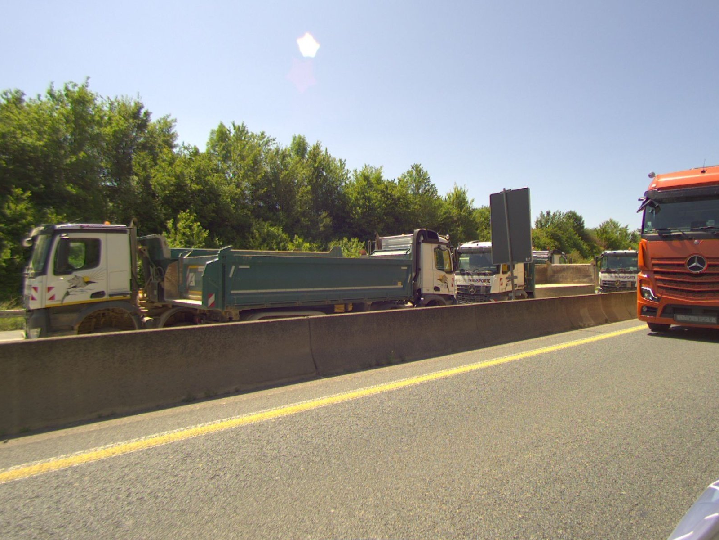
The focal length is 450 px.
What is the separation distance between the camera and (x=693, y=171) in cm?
983

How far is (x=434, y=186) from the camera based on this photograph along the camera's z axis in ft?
151

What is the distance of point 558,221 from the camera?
69.5 meters

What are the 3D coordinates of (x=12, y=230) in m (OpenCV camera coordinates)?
(-17.89, -1.95, 23.24)

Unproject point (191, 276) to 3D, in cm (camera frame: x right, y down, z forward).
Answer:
(-412, 15, 1098)

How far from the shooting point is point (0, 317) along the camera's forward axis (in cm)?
1827

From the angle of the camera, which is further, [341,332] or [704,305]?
[704,305]

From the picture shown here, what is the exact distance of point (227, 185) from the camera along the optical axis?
34025 mm

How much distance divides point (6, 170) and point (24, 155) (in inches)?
68.3

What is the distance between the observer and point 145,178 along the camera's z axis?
30028 mm

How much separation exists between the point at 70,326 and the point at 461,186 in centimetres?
4671

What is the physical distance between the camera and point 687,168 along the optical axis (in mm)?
10018

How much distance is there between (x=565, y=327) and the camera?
11128mm

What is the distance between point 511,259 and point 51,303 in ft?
37.4

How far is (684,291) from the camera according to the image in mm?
9656

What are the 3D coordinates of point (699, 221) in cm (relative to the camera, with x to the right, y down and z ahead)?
(735, -101, 952)

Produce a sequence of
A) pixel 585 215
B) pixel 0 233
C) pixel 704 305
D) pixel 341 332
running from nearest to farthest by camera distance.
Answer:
pixel 341 332
pixel 704 305
pixel 0 233
pixel 585 215

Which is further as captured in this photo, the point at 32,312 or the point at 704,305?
the point at 32,312

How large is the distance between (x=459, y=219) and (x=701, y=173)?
41567 millimetres

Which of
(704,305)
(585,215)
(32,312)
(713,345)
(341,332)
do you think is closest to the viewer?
(341,332)

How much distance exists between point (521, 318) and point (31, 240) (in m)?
12.1

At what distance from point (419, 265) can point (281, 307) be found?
4594mm

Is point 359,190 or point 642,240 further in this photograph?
point 359,190
